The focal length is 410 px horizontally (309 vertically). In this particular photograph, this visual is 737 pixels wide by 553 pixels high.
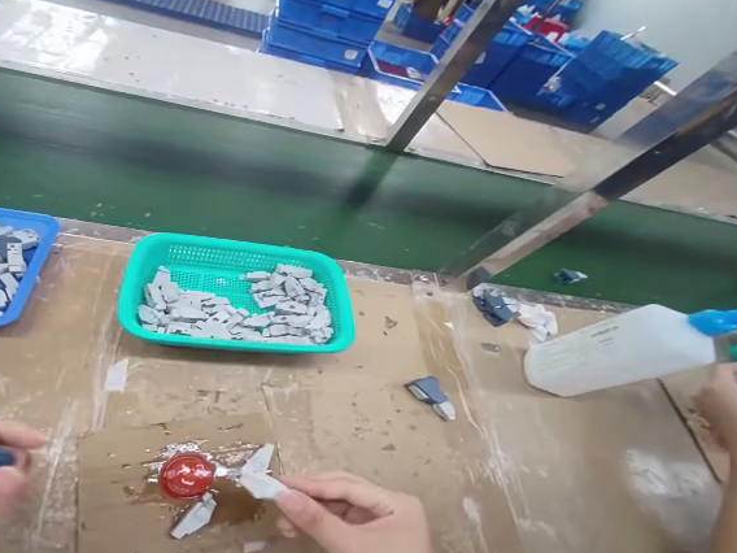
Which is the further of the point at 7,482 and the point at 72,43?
the point at 72,43

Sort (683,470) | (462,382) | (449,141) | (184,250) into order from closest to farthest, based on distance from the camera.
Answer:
(184,250) < (462,382) < (683,470) < (449,141)

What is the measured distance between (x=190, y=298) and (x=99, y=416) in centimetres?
15.9

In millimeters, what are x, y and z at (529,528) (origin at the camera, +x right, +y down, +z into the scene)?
(136, 295, 401)

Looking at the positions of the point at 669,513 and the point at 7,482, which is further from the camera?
the point at 669,513

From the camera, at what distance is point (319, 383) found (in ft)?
1.312

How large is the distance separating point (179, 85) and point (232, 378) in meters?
0.717

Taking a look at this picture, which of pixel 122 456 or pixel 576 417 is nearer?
pixel 122 456

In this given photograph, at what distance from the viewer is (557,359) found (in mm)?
509

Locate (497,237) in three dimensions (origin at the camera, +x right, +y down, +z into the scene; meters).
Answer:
(0.136, -0.057, 0.533)

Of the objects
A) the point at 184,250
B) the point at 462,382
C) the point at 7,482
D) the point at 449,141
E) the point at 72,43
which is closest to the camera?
the point at 7,482

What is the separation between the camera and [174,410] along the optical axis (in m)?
0.312

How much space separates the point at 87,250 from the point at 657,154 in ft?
1.725

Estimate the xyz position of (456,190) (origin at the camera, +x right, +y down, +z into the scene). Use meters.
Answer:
(0.148, -0.205, 0.854)

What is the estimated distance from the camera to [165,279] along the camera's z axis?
38.1 centimetres

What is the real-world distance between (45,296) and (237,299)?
190 mm

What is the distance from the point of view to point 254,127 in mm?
724

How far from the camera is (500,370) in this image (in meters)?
0.536

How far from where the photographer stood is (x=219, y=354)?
1.203ft

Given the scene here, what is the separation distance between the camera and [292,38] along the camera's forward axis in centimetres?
176.1

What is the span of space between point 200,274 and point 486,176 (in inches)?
27.99

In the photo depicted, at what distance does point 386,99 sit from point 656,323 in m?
0.920

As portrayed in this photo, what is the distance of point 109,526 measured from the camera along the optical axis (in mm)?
235
